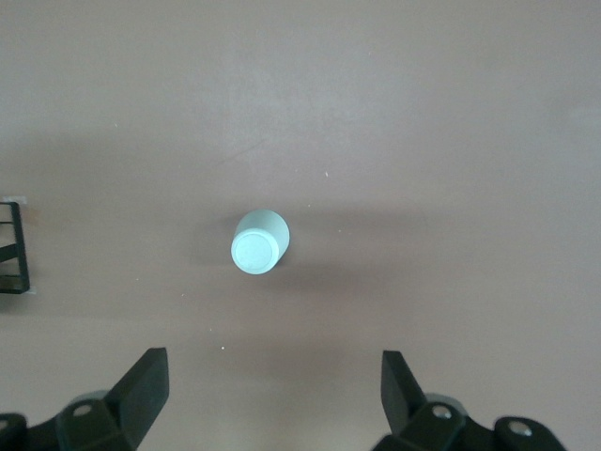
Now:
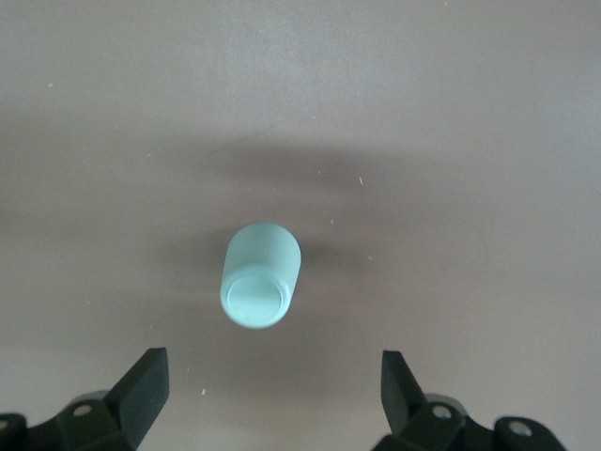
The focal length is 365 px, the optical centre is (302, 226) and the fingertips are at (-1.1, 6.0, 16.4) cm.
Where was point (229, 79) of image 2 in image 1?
[231, 112]
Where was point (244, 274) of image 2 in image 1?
[248, 234]
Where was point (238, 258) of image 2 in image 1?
[243, 227]
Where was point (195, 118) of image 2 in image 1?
[209, 138]
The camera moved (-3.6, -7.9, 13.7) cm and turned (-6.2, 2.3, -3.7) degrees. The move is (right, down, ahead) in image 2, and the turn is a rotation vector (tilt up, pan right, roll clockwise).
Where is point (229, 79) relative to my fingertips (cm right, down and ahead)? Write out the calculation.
Same point in image 1: (231, 112)
Lens distortion: small, but the shift is too small to rely on once the turn is undone
Depth ≈ 31.3 cm
Right of the camera ≈ -6.3 cm
Down from the camera ≈ -12.8 cm
From the fingertips = (right, down, depth) − fingertips = (-6.3, -12.8, 31.3) − (-1.1, 6.0, 16.4) = (-5.2, -18.8, 14.9) cm
If I closed now, would that point be between the fingertips? no
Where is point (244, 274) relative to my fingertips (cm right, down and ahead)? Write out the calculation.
Same point in image 1: (248, 234)
Lens distortion: small
Without the rotation = (248, 234) rotated by (6.2, -2.3, 3.7) degrees = (234, 190)
Shift in y = 190 − 274 = -84 px
Pixels from centre = 190 − 226 = -36 px
Depth = (focal length × move down − pixels from centre × move ahead) ÷ shift = (365 × (-7.9) − (-36) × 13.7) ÷ (-84) = (-2883.5 − (-493.2)) ÷ (-84) = -2390.3 ÷ (-84) = 28.5 cm
Right of the camera = (x − centre x) × depth ÷ focal length = (244 − 302) × 28.5 ÷ 365 = -4.5 cm
Down from the camera = (y − centre y) × depth ÷ focal length = (274 − 226) × 28.5 ÷ 365 = 3.7 cm
From the fingertips = (right, down, depth) − fingertips = (-4.5, 3.7, 28.5) − (-1.1, 6.0, 16.4) = (-3.4, -2.3, 12.1) cm
If I closed now, would that point be between the fingertips? no
